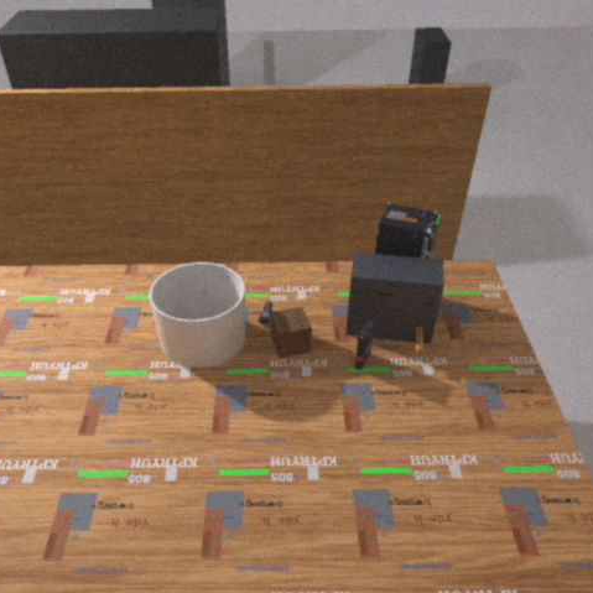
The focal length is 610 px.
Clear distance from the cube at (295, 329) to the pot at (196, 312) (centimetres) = 4 centimeters
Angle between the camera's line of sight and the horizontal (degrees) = 38°
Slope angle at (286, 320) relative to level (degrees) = 0°
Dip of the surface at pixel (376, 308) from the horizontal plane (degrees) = 90°
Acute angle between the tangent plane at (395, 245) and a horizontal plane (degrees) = 90°
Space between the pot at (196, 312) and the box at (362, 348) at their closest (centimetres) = 20 centimeters
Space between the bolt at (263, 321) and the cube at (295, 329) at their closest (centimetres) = 3 centimeters
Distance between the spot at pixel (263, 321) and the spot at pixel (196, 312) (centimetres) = 13 centimeters
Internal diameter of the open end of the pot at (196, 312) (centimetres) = 16 centimeters
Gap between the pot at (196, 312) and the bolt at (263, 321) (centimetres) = 3 centimeters
